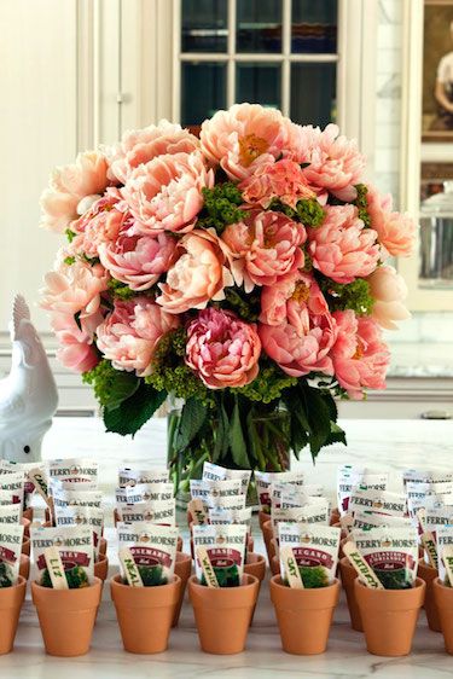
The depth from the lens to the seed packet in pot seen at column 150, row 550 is 2.407 m.
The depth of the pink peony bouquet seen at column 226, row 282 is 2.722 m.
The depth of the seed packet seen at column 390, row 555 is 2.403 m.
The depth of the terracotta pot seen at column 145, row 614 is 2.375 m.
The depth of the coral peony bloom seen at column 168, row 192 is 2.749 m.
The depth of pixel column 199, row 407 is 2.932 m.
